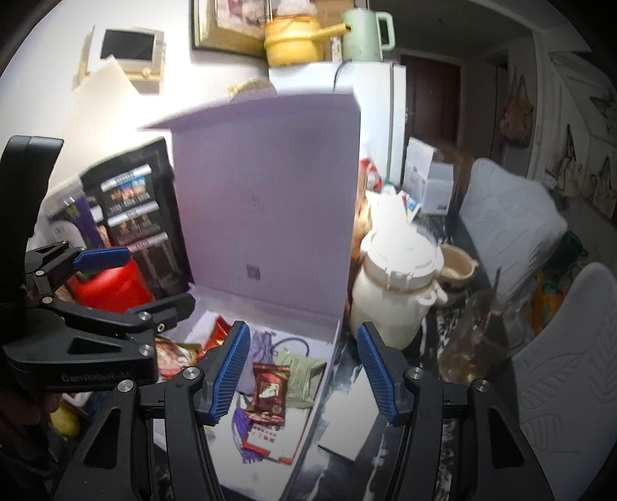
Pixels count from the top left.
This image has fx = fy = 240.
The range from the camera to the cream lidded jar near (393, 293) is 220mm.
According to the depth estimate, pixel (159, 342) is 234mm from the camera.
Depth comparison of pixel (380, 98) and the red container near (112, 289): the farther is pixel (380, 98).
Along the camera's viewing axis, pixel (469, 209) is 566mm out.
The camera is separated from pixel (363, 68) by 586mm.
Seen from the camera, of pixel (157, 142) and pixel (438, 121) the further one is pixel (438, 121).
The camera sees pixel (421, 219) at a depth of 572mm.
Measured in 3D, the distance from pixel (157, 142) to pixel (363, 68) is 726mm.
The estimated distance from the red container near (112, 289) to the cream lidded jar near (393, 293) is 312mm.
